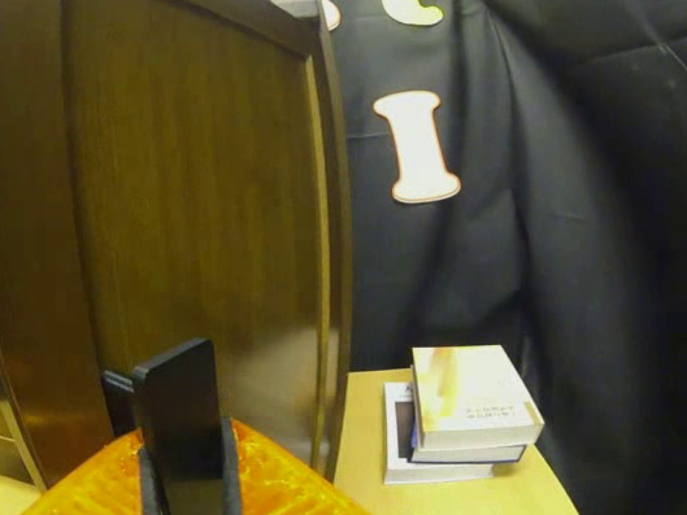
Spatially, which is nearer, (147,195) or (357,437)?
(147,195)

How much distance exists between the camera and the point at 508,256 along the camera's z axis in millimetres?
1007

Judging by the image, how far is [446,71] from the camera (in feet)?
3.251

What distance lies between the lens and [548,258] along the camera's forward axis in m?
0.877

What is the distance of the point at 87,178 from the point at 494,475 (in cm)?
63.0

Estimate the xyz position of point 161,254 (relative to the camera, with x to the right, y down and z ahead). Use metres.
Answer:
(-0.075, -0.001, 0.161)

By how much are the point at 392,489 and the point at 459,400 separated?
6.44 inches

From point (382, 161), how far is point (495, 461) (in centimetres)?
75.3

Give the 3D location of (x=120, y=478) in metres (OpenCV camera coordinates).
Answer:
(-0.054, 0.069, 0.086)

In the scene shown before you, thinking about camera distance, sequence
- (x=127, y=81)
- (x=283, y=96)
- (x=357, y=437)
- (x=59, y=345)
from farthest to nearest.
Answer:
(x=357, y=437), (x=283, y=96), (x=127, y=81), (x=59, y=345)

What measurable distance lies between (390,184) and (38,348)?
3.083 feet

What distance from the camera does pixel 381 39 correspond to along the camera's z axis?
3.221 ft

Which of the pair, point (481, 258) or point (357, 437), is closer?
point (357, 437)

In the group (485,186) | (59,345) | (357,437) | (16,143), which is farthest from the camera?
(485,186)

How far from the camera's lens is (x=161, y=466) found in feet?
0.321

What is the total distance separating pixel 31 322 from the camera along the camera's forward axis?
100 mm

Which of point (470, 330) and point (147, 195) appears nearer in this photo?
point (147, 195)

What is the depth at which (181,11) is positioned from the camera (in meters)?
0.157

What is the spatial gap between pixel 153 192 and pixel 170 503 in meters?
0.134

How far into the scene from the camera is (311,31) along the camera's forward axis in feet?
0.950

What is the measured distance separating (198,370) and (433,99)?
1.037m

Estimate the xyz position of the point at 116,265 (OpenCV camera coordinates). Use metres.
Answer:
(-0.084, 0.004, 0.139)

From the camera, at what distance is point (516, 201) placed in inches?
38.58
